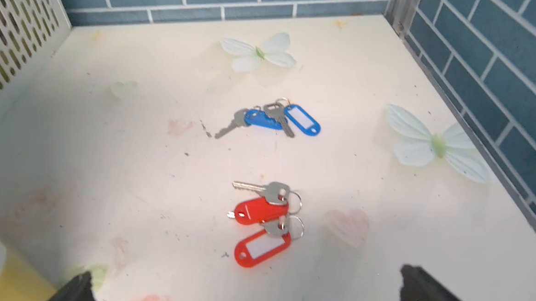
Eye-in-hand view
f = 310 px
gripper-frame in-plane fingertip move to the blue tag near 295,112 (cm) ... 6 to the right, then 8 down
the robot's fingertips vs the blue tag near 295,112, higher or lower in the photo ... lower
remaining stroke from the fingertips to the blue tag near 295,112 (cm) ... 26
